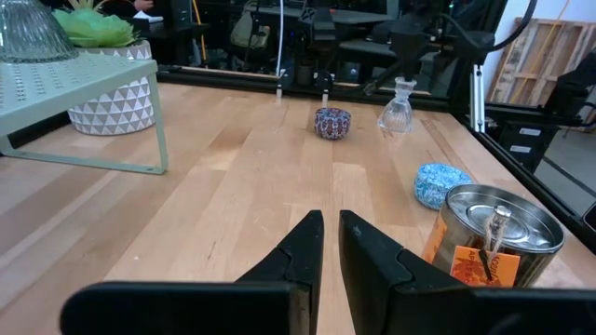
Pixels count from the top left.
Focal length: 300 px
Width across the small purple patterned holder, please. Use a full sentence.
The width across the small purple patterned holder works out to 6.0 cm.
depth from camera for the small purple patterned holder
Use a full sentence.
As far as I can tell, the small purple patterned holder is 50.7 cm from the camera.
How far does the white patterned pot at [115, 114] sit from the small purple patterned holder at [331, 117]? Use a full sentence.
The estimated distance from the white patterned pot at [115, 114] to the small purple patterned holder at [331, 117] is 33.8 cm.
